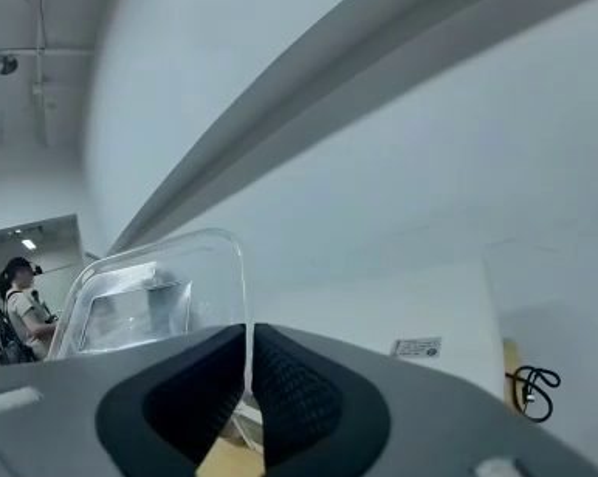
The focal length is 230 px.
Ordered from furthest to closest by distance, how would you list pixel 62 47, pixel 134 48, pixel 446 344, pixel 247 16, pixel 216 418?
pixel 62 47, pixel 134 48, pixel 446 344, pixel 247 16, pixel 216 418

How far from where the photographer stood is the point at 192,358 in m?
0.074

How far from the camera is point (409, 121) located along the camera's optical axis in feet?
1.605

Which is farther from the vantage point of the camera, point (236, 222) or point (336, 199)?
point (236, 222)

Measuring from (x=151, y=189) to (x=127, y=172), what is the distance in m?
0.327

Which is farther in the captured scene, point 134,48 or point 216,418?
point 134,48

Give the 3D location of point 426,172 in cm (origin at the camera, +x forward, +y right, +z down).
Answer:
(50.5, 29.5, -14.2)

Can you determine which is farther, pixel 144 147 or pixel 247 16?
pixel 144 147

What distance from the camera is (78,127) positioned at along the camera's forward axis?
1.918 meters

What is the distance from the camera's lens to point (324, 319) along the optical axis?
0.788m

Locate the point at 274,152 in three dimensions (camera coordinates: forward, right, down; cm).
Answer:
(71.2, -7.1, -27.4)

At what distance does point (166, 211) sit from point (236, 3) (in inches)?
44.36

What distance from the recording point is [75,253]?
118.88 inches

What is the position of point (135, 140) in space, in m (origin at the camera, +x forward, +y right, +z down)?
(0.889, -0.775, -0.470)

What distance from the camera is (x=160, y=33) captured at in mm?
587

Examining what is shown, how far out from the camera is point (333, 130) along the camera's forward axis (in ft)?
1.939

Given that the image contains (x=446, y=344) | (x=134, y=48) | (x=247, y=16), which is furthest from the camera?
(x=134, y=48)

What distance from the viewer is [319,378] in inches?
2.86

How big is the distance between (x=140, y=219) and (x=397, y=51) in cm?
144.6

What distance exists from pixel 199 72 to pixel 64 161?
3.353 metres

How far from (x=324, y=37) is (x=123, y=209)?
4.733ft

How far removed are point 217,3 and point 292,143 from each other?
18.17 inches

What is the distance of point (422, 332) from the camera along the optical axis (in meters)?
0.611
